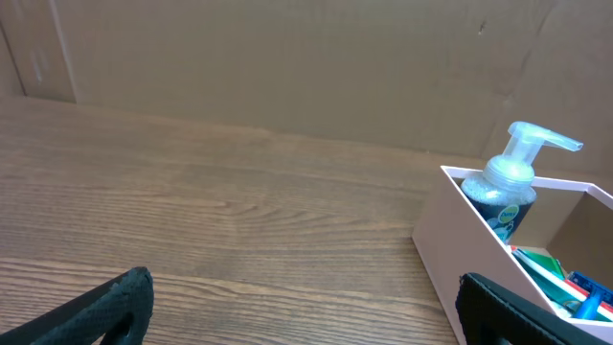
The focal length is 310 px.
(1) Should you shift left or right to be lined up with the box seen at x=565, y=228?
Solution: right
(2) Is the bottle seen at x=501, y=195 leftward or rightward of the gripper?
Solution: right
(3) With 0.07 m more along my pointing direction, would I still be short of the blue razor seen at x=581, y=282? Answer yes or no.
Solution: yes
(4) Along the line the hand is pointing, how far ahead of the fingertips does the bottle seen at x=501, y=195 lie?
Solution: 188 mm
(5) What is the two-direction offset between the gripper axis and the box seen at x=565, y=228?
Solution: 301 mm to the right, then 144 mm down
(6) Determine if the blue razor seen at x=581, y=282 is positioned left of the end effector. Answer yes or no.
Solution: no
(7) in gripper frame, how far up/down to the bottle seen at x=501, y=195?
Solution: 77 mm down
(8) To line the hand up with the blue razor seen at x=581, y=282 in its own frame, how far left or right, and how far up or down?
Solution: 264 mm to the right, then 152 mm down
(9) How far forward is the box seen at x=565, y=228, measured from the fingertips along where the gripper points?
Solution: 225 mm
